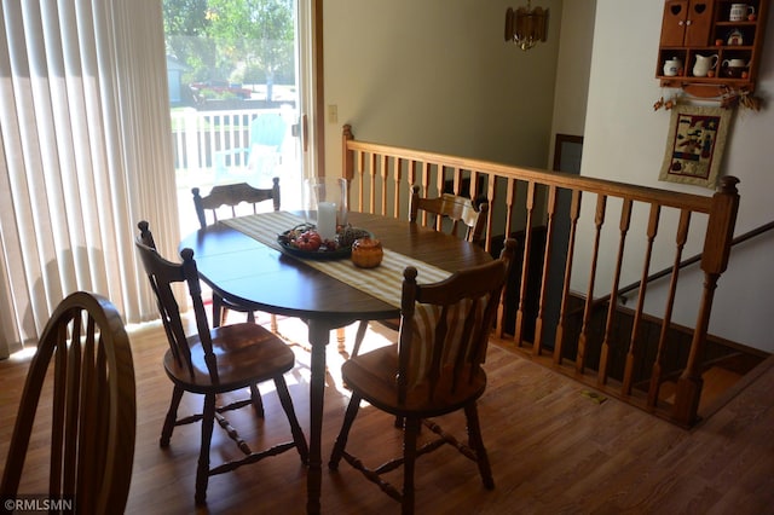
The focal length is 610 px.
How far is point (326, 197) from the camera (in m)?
2.410
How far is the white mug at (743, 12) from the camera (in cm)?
371.7
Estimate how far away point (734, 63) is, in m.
3.779
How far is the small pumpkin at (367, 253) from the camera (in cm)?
212.5
